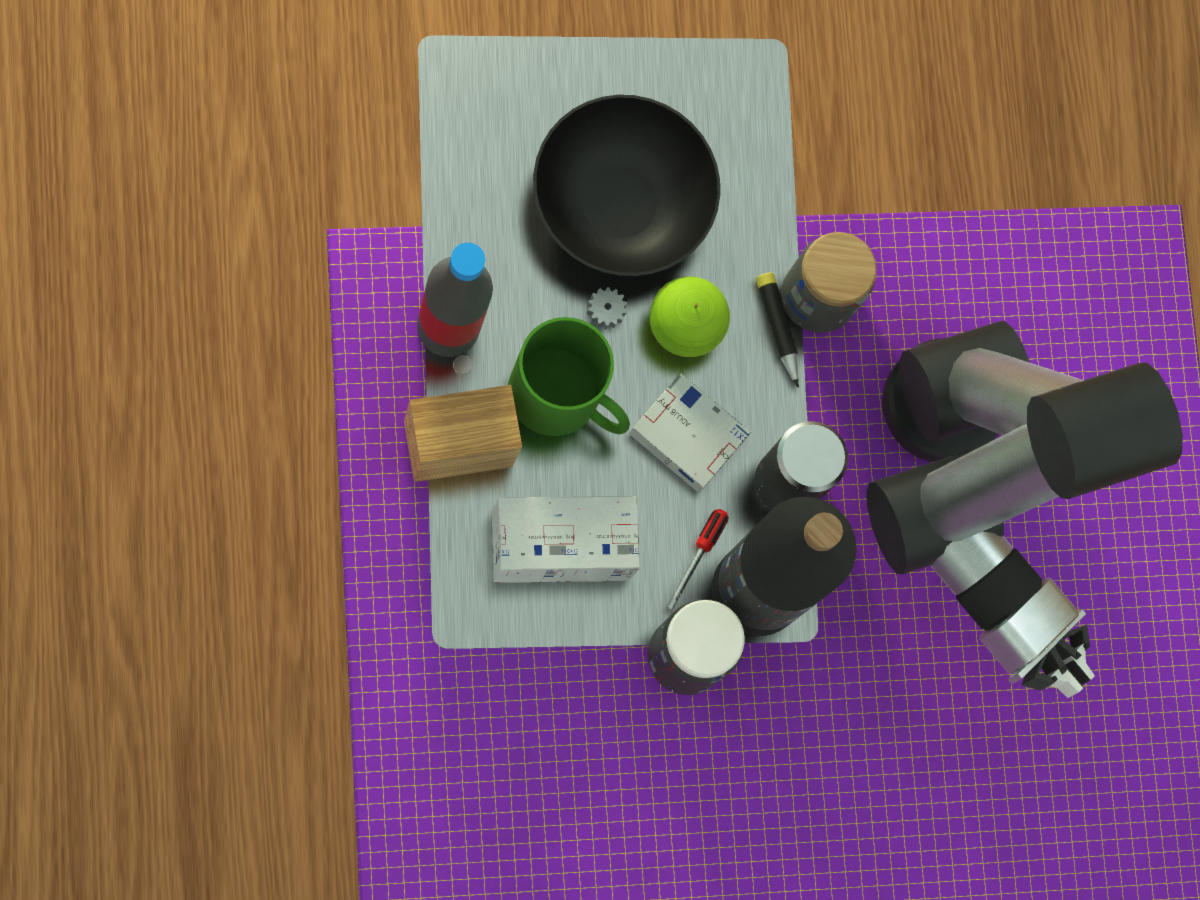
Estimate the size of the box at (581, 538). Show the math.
Physical size ≈ 13.3 cm
Edges: (493, 540), (638, 538)
Apparent size = √((638 − 493)² + (540 − 538)²) = 145 px
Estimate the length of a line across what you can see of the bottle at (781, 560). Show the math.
Physical size ≈ 8.4 cm
Edges: (752, 529), (819, 601)
Apparent size = √((819 − 752)² + (601 − 529)²) = 98 px
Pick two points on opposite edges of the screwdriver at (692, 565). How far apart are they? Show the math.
Physical size ≈ 10.6 cm
Edges: (669, 608), (723, 510)
Apparent size = √((723 − 669)² + (608 − 510)²) = 112 px
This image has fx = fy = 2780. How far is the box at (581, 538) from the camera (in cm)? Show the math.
Depth = focal length × physical size ÷ apparent size = 2780 × 13.3 ÷ 145 = 255.0 cm
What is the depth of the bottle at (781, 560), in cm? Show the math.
Depth = focal length × physical size ÷ apparent size = 2780 × 8.4 ÷ 98 = 238.3 cm
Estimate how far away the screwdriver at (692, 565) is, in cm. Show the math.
Depth = focal length × physical size ÷ apparent size = 2780 × 10.6 ÷ 112 = 263.1 cm
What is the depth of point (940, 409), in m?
2.535
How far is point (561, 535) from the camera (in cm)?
253.0
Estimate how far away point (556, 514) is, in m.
2.533
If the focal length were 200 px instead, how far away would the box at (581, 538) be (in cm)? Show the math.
Depth = focal length × physical size ÷ apparent size = 200 × 13.3 ÷ 145 = 18.3 cm
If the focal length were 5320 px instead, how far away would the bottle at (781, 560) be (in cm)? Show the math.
Depth = focal length × physical size ÷ apparent size = 5320 × 8.4 ÷ 98 = 456.0 cm
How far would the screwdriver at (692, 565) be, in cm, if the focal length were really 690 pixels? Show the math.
Depth = focal length × physical size ÷ apparent size = 690 × 10.6 ÷ 112 = 65.3 cm
